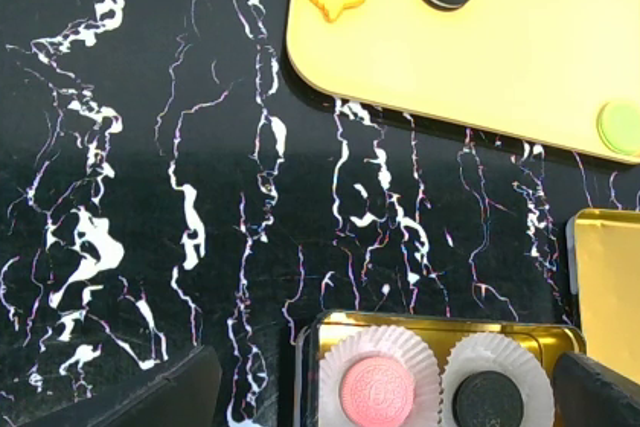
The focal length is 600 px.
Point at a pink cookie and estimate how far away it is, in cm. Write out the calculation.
Position in the image: (377, 394)
Opposite edges: (340, 392), (415, 392)
Size in pixels = 415 - 340 = 75 px
Real size ≈ 4.5 cm
Distance from the camera = focal length · real size / size in pixels = 600 · 4.5 / 75 = 36.0 cm
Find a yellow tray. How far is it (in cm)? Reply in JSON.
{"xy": [514, 63], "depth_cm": 45.4}
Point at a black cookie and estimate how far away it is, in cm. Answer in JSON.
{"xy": [488, 406], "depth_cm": 37.8}
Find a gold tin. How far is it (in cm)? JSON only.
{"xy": [438, 324], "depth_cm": 35.8}
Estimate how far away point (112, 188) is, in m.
0.344
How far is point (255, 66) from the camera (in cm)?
38.8
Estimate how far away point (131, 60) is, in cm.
36.2
